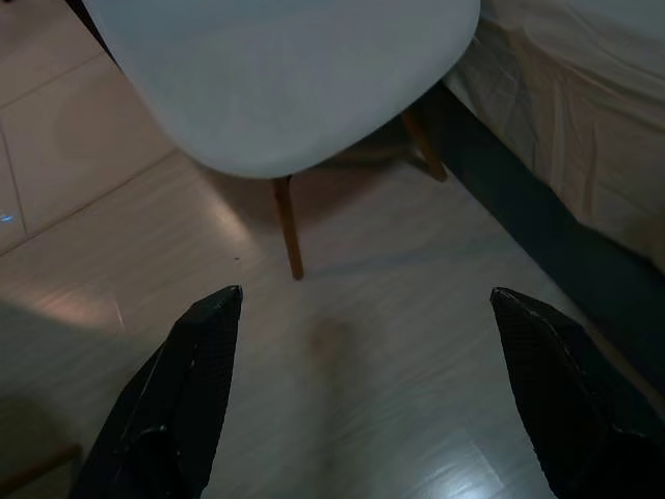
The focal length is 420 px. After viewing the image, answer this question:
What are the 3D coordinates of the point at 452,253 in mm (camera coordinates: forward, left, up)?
(813, -229, -14)

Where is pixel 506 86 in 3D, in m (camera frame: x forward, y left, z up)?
(0.594, -0.244, 0.225)

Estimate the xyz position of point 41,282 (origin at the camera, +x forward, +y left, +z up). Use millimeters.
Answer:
(934, 652, -81)

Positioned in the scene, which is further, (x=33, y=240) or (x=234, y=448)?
(x=33, y=240)

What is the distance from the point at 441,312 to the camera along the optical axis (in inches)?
30.37

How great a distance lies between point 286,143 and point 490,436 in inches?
21.16

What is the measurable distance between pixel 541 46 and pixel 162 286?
784 millimetres

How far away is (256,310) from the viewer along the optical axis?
828 millimetres

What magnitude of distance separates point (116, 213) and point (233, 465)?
618 mm

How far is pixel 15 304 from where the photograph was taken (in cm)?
92.3

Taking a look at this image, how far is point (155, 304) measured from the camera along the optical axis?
86.5cm

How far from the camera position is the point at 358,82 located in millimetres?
479

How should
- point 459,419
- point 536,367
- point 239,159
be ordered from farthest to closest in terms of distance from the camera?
point 459,419, point 239,159, point 536,367

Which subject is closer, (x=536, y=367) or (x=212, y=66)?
(x=536, y=367)

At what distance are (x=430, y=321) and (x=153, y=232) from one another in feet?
2.056

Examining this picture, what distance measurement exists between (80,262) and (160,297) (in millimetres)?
232

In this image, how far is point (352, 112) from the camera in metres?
0.460

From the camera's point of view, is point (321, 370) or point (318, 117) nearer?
point (318, 117)

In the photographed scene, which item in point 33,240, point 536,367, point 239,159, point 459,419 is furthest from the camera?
point 33,240

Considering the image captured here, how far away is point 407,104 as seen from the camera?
49.4cm

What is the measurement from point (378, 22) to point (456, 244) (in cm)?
44.5

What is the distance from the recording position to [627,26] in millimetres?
445

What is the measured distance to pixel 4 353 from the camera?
34.84 inches
